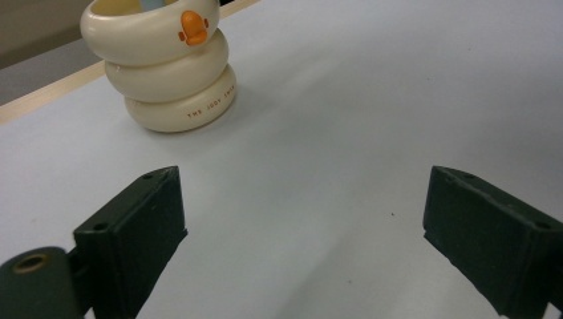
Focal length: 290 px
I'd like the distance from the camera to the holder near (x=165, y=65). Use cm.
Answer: 21.2 cm
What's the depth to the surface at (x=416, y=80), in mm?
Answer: 280 mm
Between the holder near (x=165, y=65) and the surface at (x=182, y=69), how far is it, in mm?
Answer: 12 mm
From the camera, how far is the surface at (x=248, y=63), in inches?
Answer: 13.2 in
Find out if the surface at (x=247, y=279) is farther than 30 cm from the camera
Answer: no
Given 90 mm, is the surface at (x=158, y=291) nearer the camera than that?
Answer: no
